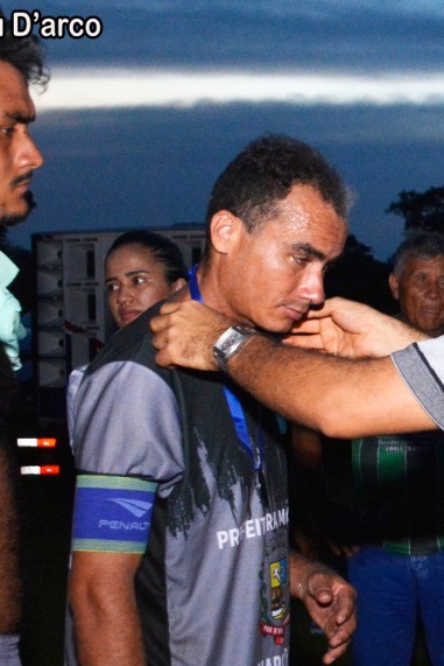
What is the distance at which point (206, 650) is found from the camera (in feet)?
9.35

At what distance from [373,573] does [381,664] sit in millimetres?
408

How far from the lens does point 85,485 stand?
2765 mm

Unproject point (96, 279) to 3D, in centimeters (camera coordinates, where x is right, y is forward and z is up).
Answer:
(-186, 2001, 78)

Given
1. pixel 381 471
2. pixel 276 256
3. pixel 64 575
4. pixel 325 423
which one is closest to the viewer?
pixel 325 423

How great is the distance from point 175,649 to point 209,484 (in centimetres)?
36

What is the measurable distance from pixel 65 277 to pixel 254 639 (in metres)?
17.5

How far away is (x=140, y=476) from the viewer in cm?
274

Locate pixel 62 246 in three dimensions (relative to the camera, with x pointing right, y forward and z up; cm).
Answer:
(-241, 2052, 129)

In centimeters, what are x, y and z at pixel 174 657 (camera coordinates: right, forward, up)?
(-10, 283, -70)

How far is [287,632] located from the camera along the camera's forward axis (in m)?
3.15

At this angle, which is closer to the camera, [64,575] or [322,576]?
[322,576]

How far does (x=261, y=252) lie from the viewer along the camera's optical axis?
121 inches

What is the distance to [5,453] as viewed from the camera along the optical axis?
2.91m

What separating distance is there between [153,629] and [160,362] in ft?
1.90

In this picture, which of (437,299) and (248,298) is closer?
(248,298)

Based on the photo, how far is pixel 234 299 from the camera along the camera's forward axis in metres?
3.10

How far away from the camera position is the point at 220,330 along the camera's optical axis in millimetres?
2754

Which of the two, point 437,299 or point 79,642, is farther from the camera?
point 437,299

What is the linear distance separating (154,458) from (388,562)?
10.6 feet

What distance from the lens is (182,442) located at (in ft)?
9.31

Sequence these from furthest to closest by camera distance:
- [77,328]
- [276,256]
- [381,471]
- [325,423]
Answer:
[77,328] > [381,471] > [276,256] > [325,423]

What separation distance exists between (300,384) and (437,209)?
4135cm
